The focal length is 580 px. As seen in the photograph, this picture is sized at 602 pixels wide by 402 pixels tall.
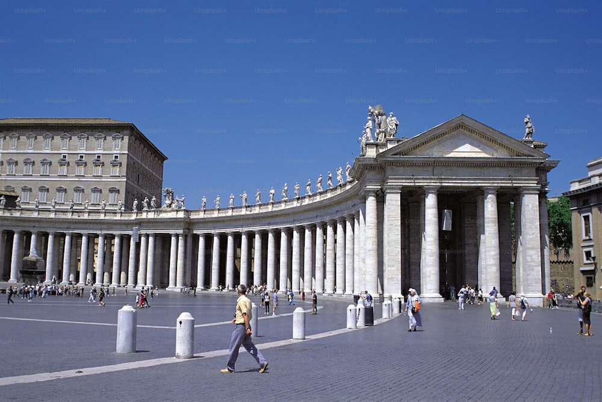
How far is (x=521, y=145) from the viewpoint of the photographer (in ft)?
168

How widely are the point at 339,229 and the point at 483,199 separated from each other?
61.7ft

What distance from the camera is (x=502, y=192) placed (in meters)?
54.7

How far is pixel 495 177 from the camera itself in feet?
168

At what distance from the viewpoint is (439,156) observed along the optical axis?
167ft

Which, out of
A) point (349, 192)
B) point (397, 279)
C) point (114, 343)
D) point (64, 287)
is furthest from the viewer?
point (64, 287)

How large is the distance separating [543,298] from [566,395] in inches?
1675

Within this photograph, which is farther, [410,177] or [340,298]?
[340,298]

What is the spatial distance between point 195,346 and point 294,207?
185 feet

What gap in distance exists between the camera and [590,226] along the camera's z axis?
68.1 metres

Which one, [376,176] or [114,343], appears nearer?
[114,343]

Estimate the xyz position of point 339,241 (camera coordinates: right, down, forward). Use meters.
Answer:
(4.45, 4.66, 67.06)

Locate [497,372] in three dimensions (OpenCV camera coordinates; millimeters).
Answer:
(4990, 4348, 14633)

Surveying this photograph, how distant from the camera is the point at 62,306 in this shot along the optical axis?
45.3m

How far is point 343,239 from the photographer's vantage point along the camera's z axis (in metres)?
66.7

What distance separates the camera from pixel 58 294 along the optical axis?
7069cm

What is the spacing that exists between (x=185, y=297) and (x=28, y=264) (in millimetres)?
26464

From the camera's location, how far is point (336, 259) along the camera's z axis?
6969 cm

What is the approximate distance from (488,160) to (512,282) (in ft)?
46.9

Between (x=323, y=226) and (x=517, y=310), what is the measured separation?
3763 centimetres

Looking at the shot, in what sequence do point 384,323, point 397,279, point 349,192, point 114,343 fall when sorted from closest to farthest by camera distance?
1. point 114,343
2. point 384,323
3. point 397,279
4. point 349,192

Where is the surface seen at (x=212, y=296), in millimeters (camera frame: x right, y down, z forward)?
(-10777, 11734, 70438)

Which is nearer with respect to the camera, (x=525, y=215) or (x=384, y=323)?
(x=384, y=323)
